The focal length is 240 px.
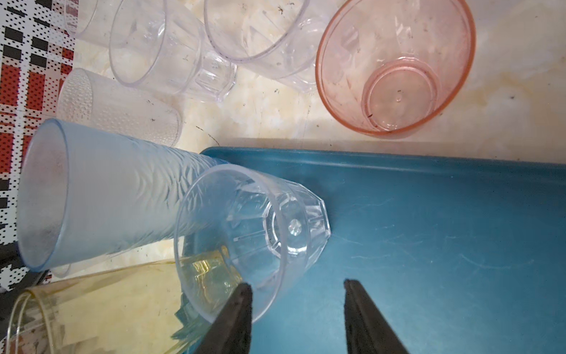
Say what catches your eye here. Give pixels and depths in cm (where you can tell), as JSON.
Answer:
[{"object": "clear faceted glass", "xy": [265, 222]}, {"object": "pink glass", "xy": [396, 54]}, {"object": "dark teal tray", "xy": [471, 233], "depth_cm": 15.5}]

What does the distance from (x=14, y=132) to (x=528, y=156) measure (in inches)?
29.39

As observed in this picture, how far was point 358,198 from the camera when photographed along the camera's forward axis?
0.19m

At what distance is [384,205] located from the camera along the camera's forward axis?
0.600 ft

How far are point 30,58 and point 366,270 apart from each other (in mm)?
687

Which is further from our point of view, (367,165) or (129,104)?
(129,104)

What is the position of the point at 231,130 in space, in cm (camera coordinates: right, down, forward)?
(-5.7, -4.9, 27.0)

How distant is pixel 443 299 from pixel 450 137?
10.4cm

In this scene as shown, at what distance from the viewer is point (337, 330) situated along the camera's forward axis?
200 mm

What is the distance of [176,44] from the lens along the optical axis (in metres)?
0.20

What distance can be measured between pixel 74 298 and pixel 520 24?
31.6cm

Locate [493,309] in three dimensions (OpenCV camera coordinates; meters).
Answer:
(0.133, 0.078, 0.149)

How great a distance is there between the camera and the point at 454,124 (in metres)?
0.16

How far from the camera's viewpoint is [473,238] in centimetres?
15.4

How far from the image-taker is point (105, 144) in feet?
0.49

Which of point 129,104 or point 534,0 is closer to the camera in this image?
point 534,0

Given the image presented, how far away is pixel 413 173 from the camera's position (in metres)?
0.17
